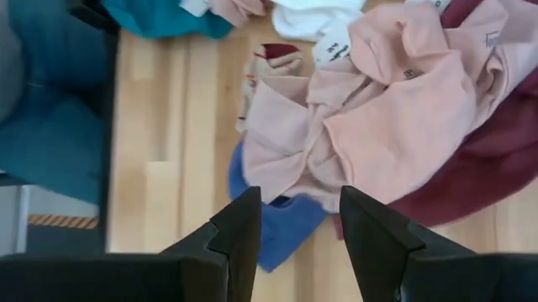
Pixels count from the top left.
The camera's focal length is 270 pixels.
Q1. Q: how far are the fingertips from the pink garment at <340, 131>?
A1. 112 millimetres.

